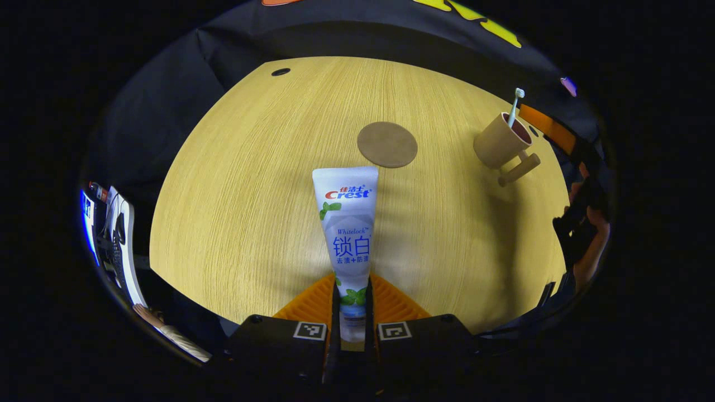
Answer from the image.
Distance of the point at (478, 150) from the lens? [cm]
23.0 cm from the camera.
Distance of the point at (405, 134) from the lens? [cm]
23.3 cm from the camera.
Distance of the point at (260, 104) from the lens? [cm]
24.9 cm from the camera.
